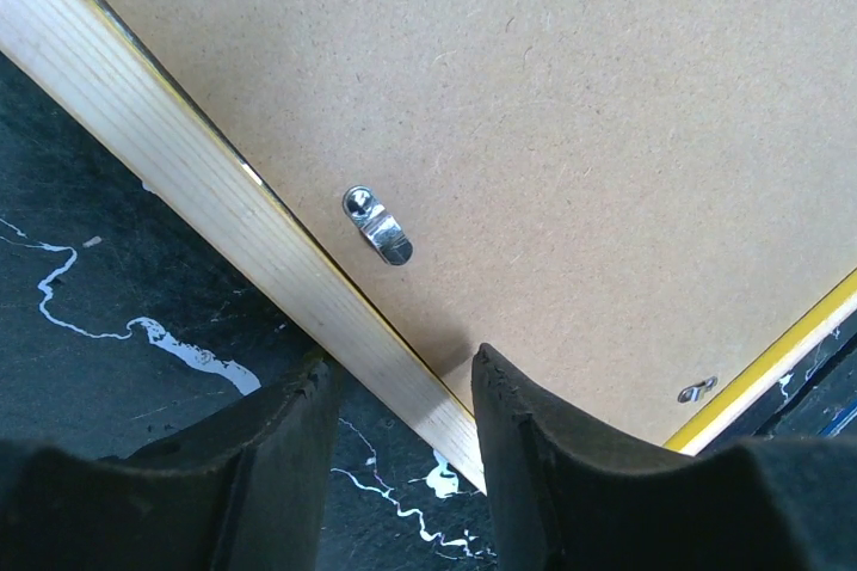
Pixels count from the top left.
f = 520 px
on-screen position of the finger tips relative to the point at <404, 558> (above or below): above
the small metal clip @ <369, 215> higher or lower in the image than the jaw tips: higher
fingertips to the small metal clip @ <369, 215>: 4 cm
